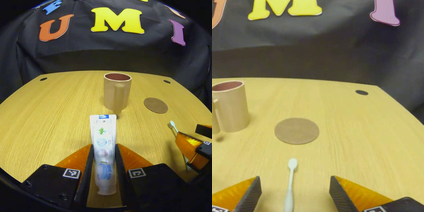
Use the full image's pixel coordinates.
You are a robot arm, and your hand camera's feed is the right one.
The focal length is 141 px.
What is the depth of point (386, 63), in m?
0.557
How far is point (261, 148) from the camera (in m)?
0.237
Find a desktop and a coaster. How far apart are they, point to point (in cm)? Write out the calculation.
Desktop: pixel (389, 151), depth ≈ 22.3 cm
Coaster: pixel (297, 130), depth ≈ 28.5 cm
Difference across the image ≈ 18.2 cm
Depth difference = 28.5 − 22.3 = 6.2 cm
Straight-line distance = √(difference across the image² + depth difference²) = √(18.2² + 6.2²) = 19.2 cm
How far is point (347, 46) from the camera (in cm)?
56.4
